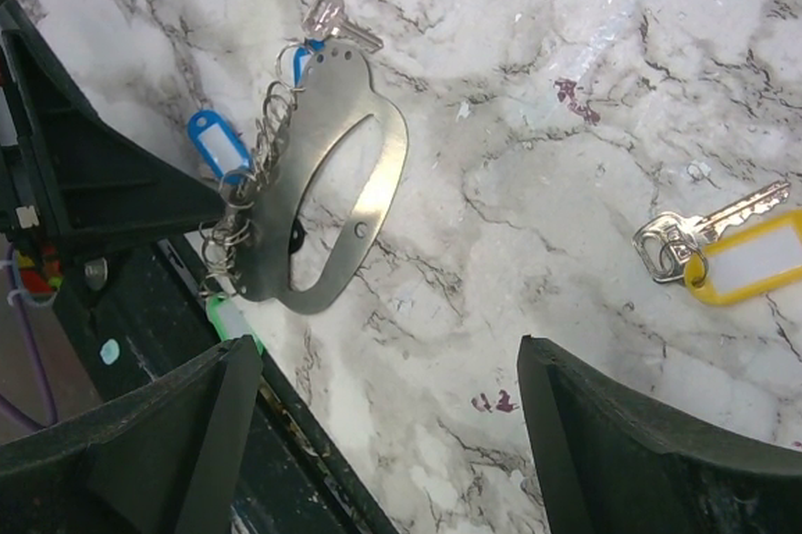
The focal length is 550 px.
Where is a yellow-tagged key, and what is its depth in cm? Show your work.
Position in the image: (795, 245)
Edges: (753, 229), (775, 287)
Size in the image = √((775 - 753)² + (287 - 229)²) = 62 px
True size ≈ 2.1 cm
Distance = focal length · true size / size in the image = 550 · 2.1 / 62 = 18.6 cm
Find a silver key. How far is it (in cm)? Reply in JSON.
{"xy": [325, 20], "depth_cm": 28.7}
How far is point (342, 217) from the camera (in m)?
0.286
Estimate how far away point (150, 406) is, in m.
0.094
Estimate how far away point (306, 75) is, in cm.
29.6
